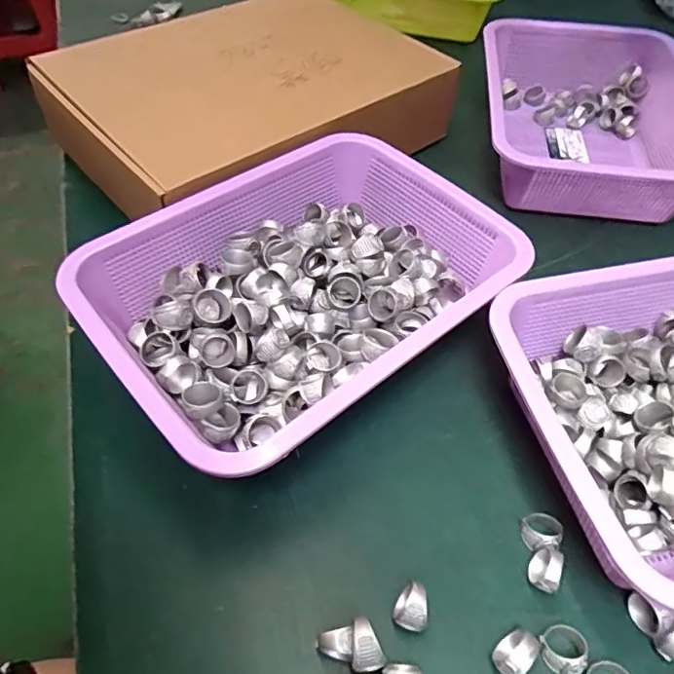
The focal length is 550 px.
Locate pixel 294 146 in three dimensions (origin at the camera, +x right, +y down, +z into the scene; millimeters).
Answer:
(-38, -169, 490)

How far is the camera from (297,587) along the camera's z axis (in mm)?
339

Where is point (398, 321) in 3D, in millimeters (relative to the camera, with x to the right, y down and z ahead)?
(48, -12, 430)

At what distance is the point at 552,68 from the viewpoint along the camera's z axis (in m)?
0.681

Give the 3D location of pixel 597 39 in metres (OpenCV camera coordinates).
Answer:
(0.311, -0.355, 0.660)

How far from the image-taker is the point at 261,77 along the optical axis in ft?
1.825

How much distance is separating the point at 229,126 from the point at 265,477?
1.300 feet

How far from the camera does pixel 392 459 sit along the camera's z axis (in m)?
0.390

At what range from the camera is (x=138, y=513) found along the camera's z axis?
0.367 meters

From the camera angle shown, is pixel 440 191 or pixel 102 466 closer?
pixel 102 466

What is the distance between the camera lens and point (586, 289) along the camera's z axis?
0.406m

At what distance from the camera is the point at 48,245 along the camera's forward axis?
1.404 m

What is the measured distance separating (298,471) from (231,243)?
0.194m

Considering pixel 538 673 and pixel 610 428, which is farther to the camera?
pixel 610 428

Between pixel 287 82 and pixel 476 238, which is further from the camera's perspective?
pixel 287 82

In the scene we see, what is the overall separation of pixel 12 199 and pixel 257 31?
3.977 ft

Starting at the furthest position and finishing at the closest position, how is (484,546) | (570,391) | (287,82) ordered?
(287,82) > (570,391) > (484,546)

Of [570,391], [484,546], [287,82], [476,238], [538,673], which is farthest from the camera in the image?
[287,82]

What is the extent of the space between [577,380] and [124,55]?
48.3cm

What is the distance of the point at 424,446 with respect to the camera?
1.305 ft

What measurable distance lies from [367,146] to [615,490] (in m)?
0.340

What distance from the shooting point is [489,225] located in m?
0.445

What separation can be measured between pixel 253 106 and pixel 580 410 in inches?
16.76
